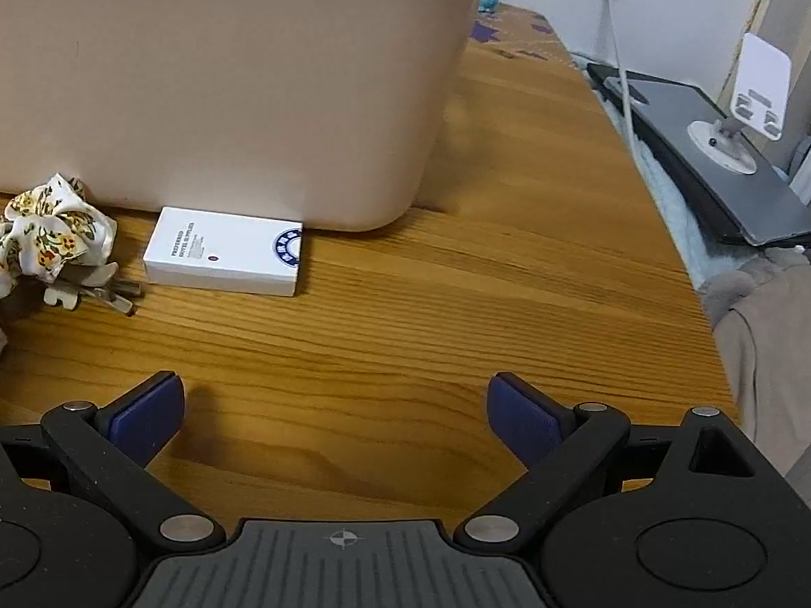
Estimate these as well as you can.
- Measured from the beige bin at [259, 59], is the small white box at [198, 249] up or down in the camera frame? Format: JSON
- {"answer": "down"}
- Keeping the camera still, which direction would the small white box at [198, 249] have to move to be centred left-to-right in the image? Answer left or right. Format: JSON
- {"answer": "right"}
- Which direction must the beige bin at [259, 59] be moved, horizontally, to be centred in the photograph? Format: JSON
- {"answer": "right"}
